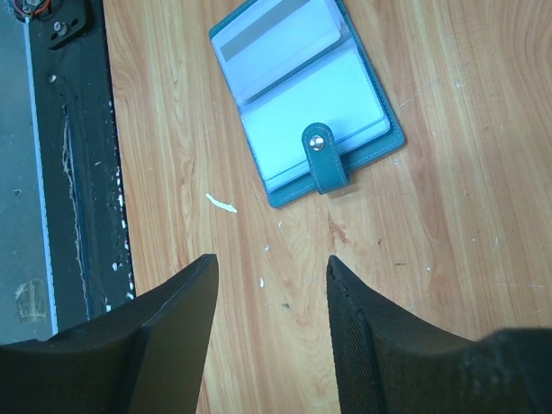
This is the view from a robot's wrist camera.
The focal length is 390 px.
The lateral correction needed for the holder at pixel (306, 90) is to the right.
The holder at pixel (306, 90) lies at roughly 26.5cm from the camera.
